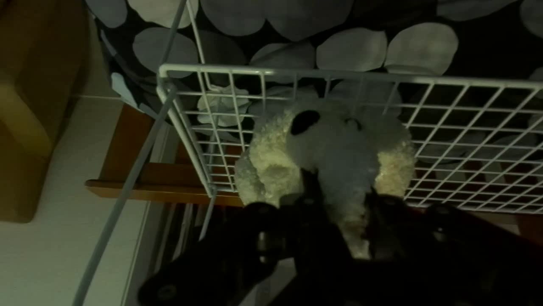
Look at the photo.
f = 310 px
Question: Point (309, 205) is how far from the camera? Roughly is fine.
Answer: It's about 12 centimeters away.

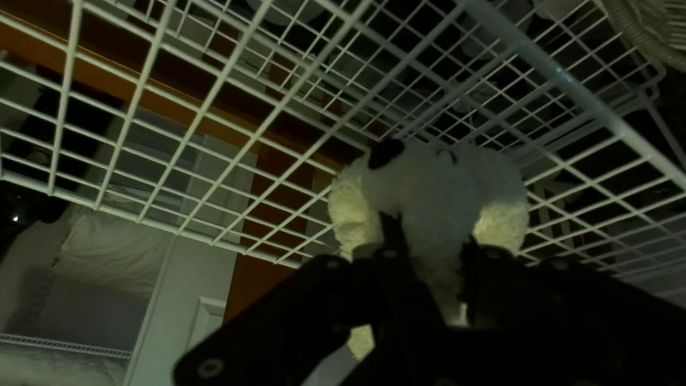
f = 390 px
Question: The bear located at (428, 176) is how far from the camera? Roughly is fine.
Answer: It's about 15 centimeters away.

